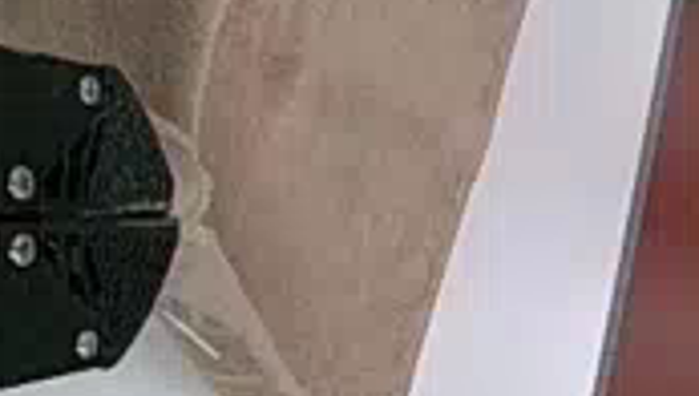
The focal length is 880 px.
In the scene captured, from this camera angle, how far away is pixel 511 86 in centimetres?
52.3

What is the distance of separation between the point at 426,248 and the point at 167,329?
0.152 m

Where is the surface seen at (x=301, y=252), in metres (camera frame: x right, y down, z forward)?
(-0.021, 0.026, 0.419)

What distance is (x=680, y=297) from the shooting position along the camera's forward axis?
2491 millimetres

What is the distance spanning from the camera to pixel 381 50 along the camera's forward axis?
439mm

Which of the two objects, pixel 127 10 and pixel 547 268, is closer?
pixel 127 10

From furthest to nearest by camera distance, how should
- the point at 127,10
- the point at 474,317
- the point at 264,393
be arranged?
the point at 474,317
the point at 264,393
the point at 127,10

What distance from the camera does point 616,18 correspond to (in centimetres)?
58.4

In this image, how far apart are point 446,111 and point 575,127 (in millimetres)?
136

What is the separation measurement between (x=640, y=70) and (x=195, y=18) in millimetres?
376

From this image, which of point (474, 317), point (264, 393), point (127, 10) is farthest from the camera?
point (474, 317)

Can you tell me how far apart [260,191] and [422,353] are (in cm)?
15.6

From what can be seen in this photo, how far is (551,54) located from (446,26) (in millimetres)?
108

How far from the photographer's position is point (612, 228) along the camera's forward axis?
614 millimetres

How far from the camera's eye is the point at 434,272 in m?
0.482

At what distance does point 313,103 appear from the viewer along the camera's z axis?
412mm

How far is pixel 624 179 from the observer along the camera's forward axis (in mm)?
616

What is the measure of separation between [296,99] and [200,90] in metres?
0.064

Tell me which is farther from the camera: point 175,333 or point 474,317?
point 474,317

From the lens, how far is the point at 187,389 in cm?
39.9

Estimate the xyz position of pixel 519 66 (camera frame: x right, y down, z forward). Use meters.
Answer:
(0.103, -0.079, 0.524)

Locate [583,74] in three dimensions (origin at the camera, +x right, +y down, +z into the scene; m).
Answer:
(0.156, -0.082, 0.569)
